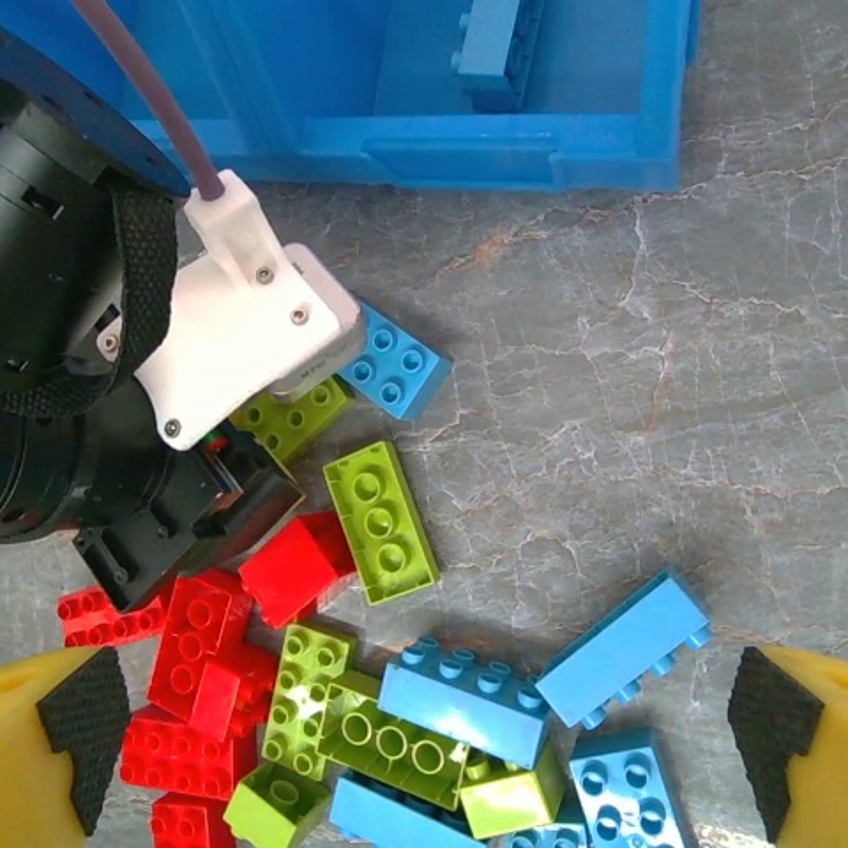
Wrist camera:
The light blue brick @ (400, 371) moves left: farther from gripper? Write 1 for yes and 0 for no.
Answer: 1
Is the straight-line distance from the robot's fingertips to the green brick @ (368, 484) at most 38 cm? Write 1 for yes and 0 for no.
Answer: 1
